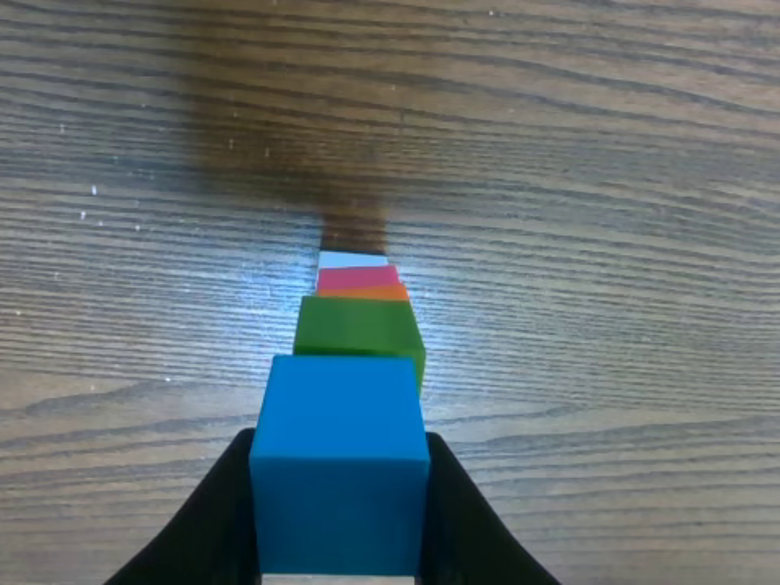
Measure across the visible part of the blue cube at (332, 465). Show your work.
Real span ≈ 2.6 cm
Edges: (251, 465), (428, 465)
Apparent span = 428 − 251 = 177 px
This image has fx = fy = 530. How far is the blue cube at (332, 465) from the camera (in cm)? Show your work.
Depth = focal length × real span ÷ apparent span = 530 × 2.6 ÷ 177 = 7.8 cm
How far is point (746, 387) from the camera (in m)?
0.221
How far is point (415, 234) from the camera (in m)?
0.199
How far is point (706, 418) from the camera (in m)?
0.227
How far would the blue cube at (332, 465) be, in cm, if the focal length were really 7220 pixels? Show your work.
Depth = focal length × real span ÷ apparent span = 7220 × 2.6 ÷ 177 = 106.1 cm
